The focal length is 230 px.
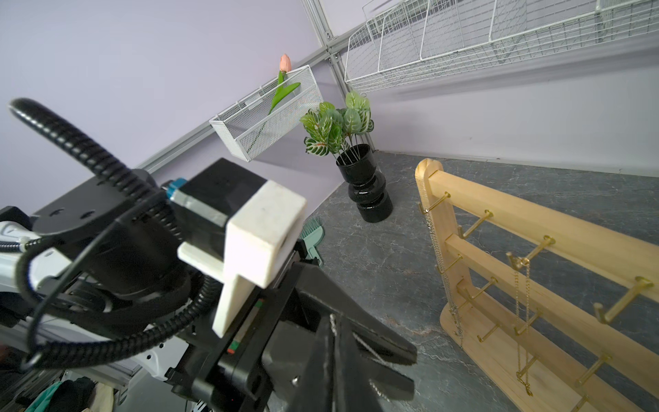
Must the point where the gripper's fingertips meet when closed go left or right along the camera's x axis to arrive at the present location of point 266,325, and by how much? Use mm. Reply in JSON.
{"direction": "left", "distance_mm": 37}

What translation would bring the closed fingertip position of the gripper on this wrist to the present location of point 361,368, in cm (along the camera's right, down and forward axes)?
(0.8, -0.3, -2.6)

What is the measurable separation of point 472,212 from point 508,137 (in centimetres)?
49.2

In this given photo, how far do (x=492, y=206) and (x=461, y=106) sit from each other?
0.521m

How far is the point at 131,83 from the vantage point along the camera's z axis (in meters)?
0.510

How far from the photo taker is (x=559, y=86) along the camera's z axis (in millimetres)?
440

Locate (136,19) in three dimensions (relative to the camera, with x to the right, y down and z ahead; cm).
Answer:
(-42.3, -36.5, 49.7)

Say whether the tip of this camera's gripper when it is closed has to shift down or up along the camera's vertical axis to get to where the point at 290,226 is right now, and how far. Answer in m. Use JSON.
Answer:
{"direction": "up", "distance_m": 0.041}

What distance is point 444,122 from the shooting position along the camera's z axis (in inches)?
25.68

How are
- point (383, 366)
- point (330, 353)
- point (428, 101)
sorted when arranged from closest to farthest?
point (330, 353), point (383, 366), point (428, 101)

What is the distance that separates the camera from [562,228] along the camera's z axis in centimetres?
14.2

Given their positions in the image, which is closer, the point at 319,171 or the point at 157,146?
the point at 157,146

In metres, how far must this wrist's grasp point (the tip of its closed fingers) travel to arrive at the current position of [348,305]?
0.051

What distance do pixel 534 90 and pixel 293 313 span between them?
2.007 feet

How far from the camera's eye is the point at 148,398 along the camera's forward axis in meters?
0.535

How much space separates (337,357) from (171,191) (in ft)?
0.275

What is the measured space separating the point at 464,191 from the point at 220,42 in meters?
0.677

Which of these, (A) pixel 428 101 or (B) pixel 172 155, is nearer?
(B) pixel 172 155

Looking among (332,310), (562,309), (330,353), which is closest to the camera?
(330,353)

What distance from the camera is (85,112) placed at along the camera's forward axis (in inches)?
18.82

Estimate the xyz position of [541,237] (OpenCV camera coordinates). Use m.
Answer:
(0.141, 0.024, 0.154)

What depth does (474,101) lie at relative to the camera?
1.859 ft

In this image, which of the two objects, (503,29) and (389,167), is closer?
(503,29)

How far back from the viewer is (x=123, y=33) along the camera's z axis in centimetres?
49.0

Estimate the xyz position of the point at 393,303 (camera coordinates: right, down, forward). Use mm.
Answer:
(120, 184, 443)

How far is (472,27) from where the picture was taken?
0.474m
